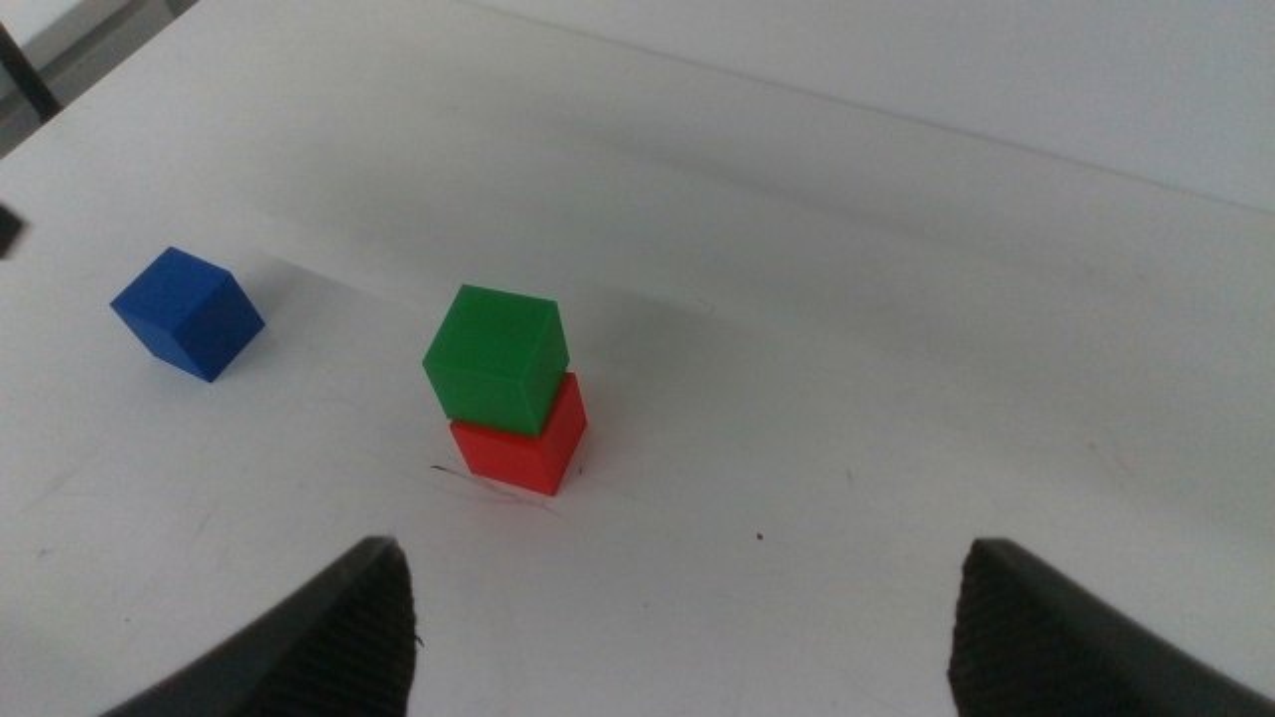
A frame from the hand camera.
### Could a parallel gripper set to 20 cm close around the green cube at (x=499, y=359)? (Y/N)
Y

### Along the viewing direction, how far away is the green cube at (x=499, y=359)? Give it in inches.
That's 16.1 in.

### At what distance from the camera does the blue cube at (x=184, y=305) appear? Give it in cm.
About 50.7 cm from the camera.

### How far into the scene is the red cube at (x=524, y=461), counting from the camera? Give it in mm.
I'd estimate 457 mm.

